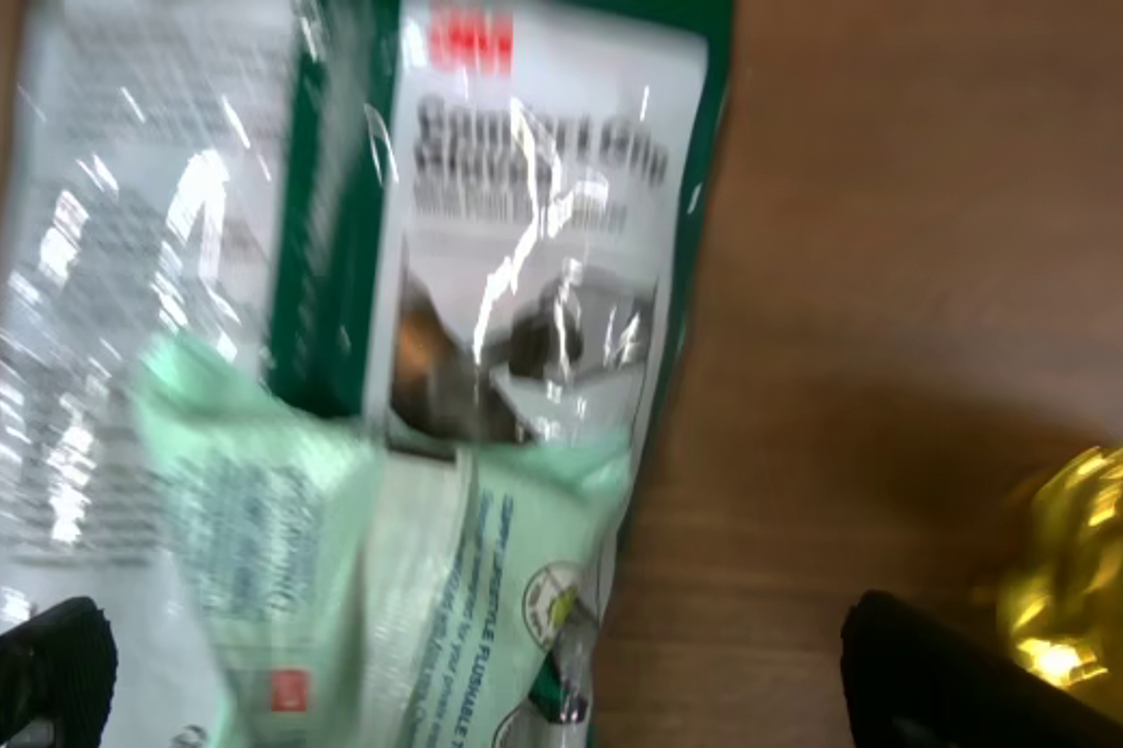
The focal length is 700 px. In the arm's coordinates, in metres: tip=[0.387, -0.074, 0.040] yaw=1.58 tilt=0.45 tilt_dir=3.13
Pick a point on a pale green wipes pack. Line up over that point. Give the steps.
Pale green wipes pack: at (384, 563)
Spot straight below the gripper: (474, 546)
Offset right in the picture ≈ -0.014 m
Offset up in the picture ≈ 0.006 m (as if seen from straight overhead; perspective puts the point's pixel below the landing spot)
Picture right, in the arm's axes = (cos(yaw), sin(yaw)) = (cos(1.58), sin(1.58)) = (-0.009, 1.000)
Picture up, in the arm's axes = (-sin(yaw), cos(yaw)) = (-1.000, -0.009)
Move = offset right × picture right + offset up × picture up = -0.014 × (-0.009, 1.000) + 0.006 × (-1.000, -0.009) = (-0.006, -0.014) m
Target = tip + move = (0.387, -0.074) + (-0.006, -0.014) = (0.381, -0.088) m
Distance to move = √((-0.006)² + (-0.014)²) = 0.015 m
Already lined up (within 0.02 m)? 0.015 < 0.02, so yes
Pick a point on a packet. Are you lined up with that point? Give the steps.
Packet: at (156, 78)
Spot straight below the gripper: (474, 546)
Offset right in the picture ≈ -0.062 m
Offset up in the picture ≈ 0.093 m
Picture right, in the arm's axes = (cos(yaw), sin(yaw)) = (cos(1.58), sin(1.58)) = (-0.009, 1.000)
Picture up, in the arm's axes = (-sin(yaw), cos(yaw)) = (-1.000, -0.009)
Move = offset right × picture right + offset up × picture up = -0.062 × (-0.009, 1.000) + 0.093 × (-1.000, -0.009) = (-0.092, -0.063) m
Target = tip + move = (0.387, -0.074) + (-0.092, -0.063) = (0.295, -0.137) m
Distance to move = √((-0.092)² + (-0.063)²) = 0.112 m
Lined up (within 0.02 m)? 0.112 ≥ 0.02, so no
